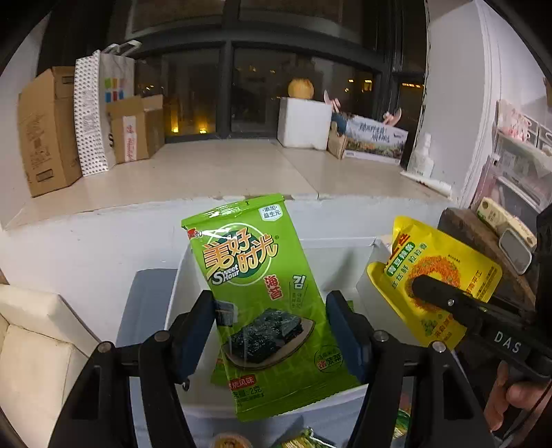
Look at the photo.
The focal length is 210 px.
What distance is the green seaweed snack packet near (x=262, y=296) from the camera at? Answer in inches. Tell me briefly.
Answer:
Somewhere near 4.6 inches.
So how far is the spot at (x=186, y=145) from the green seaweed snack packet near (x=262, y=296)? Answer in inches. Tell me briefly.
Answer:
Around 29.0 inches.
the depth at the white box near (x=179, y=276)? Answer in inches. Tell me briefly.
Answer:
It's roughly 8.6 inches from the lens.
